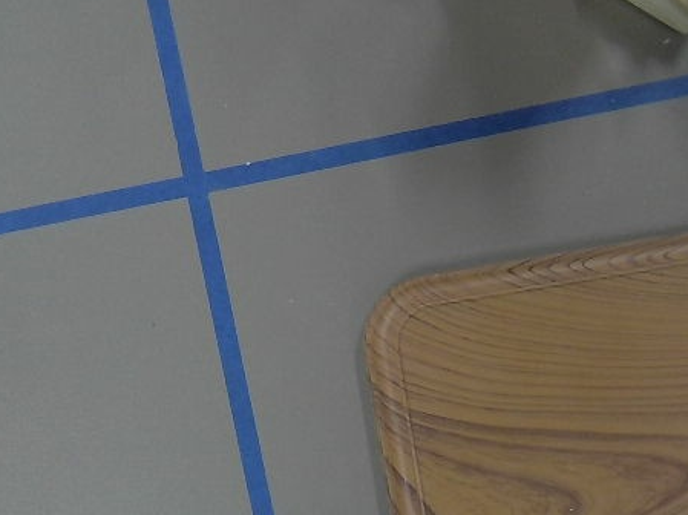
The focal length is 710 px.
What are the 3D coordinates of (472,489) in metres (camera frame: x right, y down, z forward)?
(0.060, 0.109, 0.329)

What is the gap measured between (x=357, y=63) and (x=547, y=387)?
0.587 ft

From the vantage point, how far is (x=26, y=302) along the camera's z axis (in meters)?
0.335

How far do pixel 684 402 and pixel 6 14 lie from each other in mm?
370

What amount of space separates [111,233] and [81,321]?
4.4 centimetres

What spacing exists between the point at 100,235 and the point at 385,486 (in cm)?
18.3

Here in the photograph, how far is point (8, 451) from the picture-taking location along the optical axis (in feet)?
1.084

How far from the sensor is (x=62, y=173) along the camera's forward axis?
33.9cm

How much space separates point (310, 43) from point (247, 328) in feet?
0.462

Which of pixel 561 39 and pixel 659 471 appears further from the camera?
pixel 561 39

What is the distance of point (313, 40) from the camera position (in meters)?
0.349

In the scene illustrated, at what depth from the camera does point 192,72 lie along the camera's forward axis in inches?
13.58

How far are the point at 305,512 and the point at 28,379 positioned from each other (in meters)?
0.147

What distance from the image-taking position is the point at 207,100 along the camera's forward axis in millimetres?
345

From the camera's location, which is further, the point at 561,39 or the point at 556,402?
the point at 561,39

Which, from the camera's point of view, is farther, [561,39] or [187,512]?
[561,39]

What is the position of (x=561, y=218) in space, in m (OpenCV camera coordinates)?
(0.106, -0.019, 0.351)

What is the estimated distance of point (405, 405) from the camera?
330 millimetres

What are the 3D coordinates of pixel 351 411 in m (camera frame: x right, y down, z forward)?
(0.004, 0.074, 0.340)

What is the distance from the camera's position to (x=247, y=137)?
345 millimetres

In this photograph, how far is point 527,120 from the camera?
353 mm
